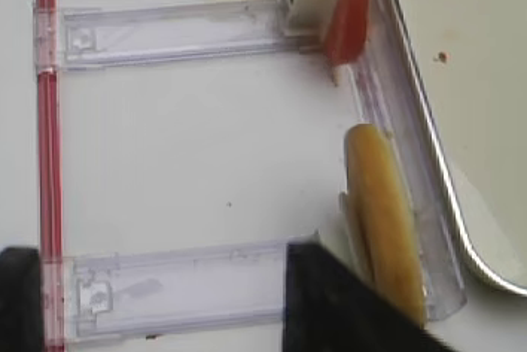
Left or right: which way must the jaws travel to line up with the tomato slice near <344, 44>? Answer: right
